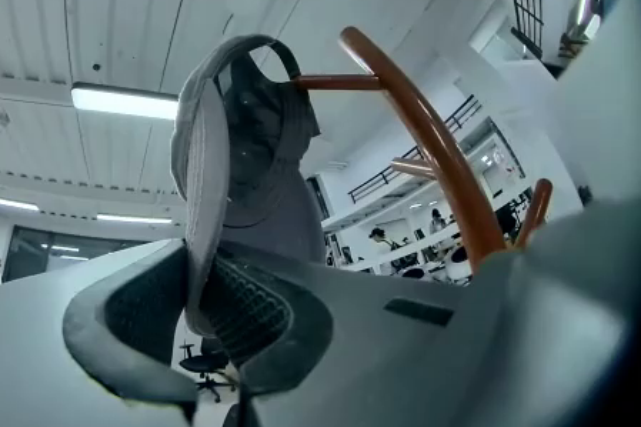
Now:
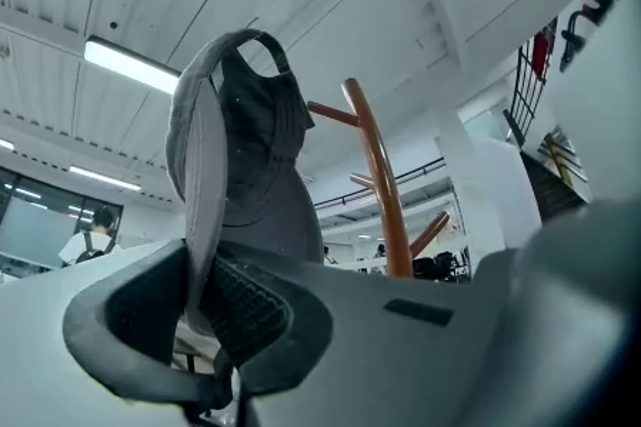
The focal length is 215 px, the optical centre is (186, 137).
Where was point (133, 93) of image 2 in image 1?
[136, 128]
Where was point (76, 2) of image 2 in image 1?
[55, 54]
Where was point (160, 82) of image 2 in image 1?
[158, 110]
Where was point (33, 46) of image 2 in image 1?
[29, 107]
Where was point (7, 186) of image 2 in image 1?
[44, 246]
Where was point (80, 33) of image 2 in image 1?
[68, 83]
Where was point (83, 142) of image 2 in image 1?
[103, 188]
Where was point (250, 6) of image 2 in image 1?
[222, 6]
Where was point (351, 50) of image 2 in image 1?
[343, 18]
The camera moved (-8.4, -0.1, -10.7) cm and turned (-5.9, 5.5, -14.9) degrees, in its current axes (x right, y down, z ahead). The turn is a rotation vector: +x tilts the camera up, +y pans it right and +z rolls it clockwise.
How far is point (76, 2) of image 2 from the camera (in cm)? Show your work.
Same point in image 1: (55, 54)
Lens distortion: too large to triangulate
Depth by eye ≈ 136.4 cm
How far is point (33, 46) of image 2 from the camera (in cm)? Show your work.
Same point in image 1: (29, 107)
Lens distortion: too large to triangulate
Depth by eye ≈ 172.5 cm
